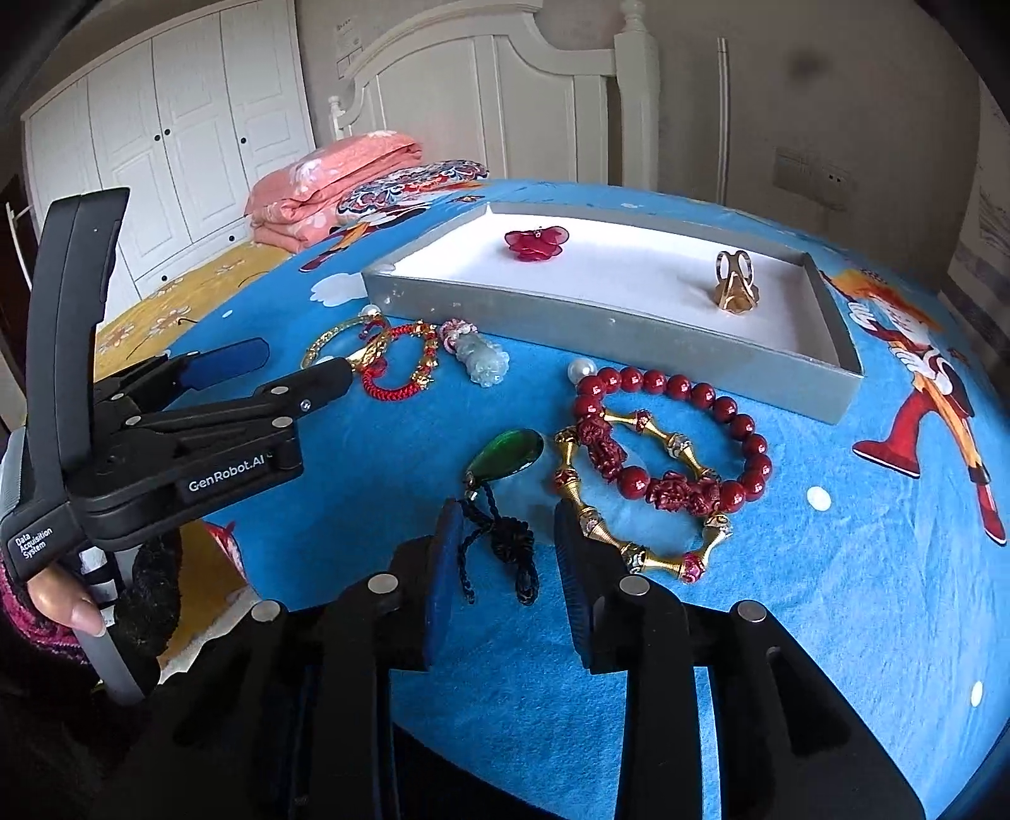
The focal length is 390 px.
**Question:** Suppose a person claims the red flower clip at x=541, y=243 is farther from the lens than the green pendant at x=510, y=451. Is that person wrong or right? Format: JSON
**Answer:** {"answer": "right"}

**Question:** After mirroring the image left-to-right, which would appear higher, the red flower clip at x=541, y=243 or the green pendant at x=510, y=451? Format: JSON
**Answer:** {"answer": "the red flower clip"}

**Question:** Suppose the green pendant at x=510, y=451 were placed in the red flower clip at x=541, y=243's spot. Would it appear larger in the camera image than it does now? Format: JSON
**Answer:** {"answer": "no"}

